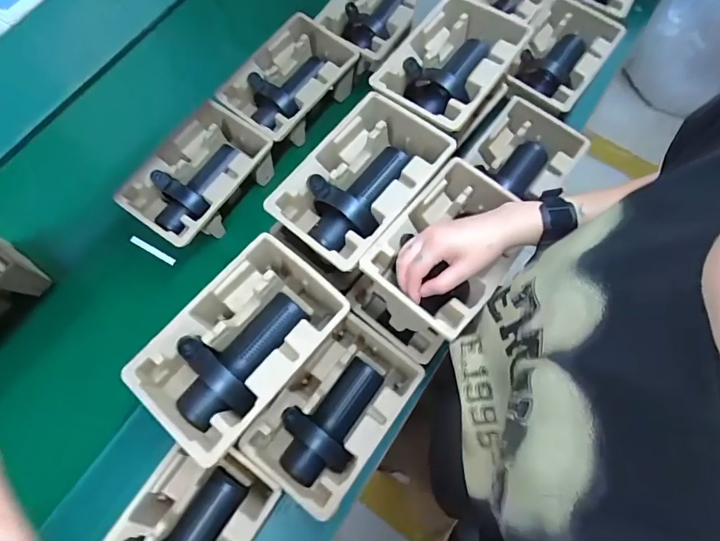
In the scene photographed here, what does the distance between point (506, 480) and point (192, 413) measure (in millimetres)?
330

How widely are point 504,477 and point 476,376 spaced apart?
12.9 centimetres

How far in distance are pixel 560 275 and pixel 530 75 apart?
58.9 cm

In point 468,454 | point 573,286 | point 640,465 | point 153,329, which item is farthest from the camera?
point 153,329

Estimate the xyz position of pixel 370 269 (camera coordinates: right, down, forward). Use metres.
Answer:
(0.011, -0.002, 0.484)

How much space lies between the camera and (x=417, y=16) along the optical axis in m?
1.552

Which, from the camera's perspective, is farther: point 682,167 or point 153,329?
point 153,329

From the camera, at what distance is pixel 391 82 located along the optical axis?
590 mm

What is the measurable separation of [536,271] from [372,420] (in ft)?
1.052

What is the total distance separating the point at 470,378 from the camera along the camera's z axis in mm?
430

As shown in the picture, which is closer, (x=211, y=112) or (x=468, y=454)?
(x=468, y=454)

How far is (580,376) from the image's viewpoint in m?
0.260

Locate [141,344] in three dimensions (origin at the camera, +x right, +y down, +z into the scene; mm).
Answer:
(-464, 156, 896)

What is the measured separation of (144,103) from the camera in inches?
36.12

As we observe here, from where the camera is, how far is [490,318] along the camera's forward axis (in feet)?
1.348

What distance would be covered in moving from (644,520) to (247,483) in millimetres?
508

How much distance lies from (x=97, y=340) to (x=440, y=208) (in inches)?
28.82

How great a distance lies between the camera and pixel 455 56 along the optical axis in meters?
0.641

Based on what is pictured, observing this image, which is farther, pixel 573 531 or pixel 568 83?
pixel 568 83

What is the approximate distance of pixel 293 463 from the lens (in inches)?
22.16

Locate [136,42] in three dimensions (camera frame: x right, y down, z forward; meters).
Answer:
(-0.450, -0.458, 0.820)

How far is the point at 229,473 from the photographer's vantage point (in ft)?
1.899

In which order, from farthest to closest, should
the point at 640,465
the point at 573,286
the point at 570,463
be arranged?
the point at 573,286
the point at 570,463
the point at 640,465
